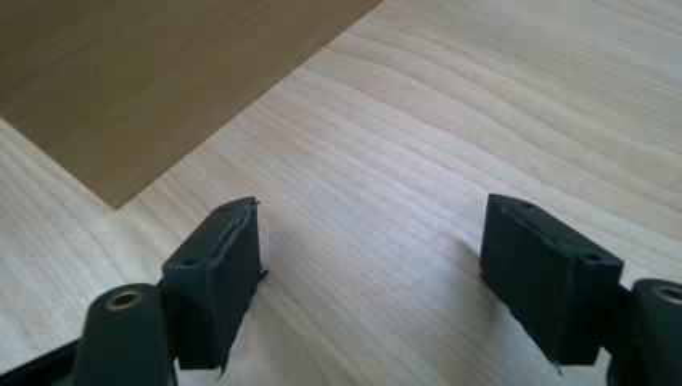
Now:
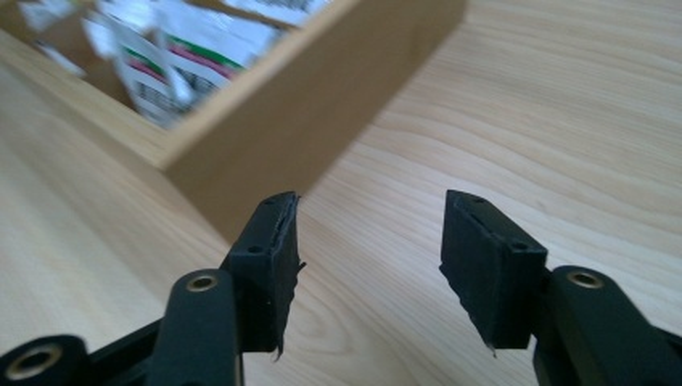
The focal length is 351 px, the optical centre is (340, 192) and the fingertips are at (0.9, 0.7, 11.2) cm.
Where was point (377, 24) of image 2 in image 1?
out of view
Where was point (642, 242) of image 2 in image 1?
[658, 227]
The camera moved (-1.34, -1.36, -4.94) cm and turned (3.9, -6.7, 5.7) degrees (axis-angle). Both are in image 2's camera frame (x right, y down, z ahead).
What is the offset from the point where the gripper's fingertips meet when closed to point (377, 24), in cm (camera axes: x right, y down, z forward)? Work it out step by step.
Match in image 1: out of view, so can't triangulate
Estimated depth ≈ 17.0 cm
Right of the camera = (x - centre x) × depth / focal length = (377 - 340) × 17.0 / 351 = 1.8 cm
Down from the camera = (y - centre y) × depth / focal length = (24 - 192) × 17.0 / 351 = -8.1 cm
Offset = (right, down, depth) - fingertips = (1.8, -8.1, 17.0) - (0.9, 0.7, 11.2) = (0.9, -8.8, 5.8) cm
Between the fingers? no
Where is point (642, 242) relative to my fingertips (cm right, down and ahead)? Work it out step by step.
Match in image 1: (658, 227)
Lens distortion: small
Corrected for the turn = (658, 227) rotated by (-3.9, 6.7, -5.7) degrees = (748, 219)
Shift in x = 748 - 642 = 106 px
Pixels from centre = 748 - 340 = 408 px
Depth = (focal length × move right - pixels from centre × move ahead) / shift = (351 × (-1.34) - 408 × (-4.94)) / 106 = (-470.34 - (-2015.52)) / 106 = 1545.18 / 106 = 14.6 cm
Right of the camera = (x - centre x) × depth / focal length = (642 - 340) × 14.6 / 351 = 12.6 cm
Down from the camera = (y - centre y) × depth / focal length = (242 - 192) × 14.6 / 351 = 2.1 cm
Offset = (right, down, depth) - fingertips = (12.6, 2.1, 14.6) - (0.9, 0.7, 11.2) = (11.7, 1.4, 3.4) cm
Between the fingers? no
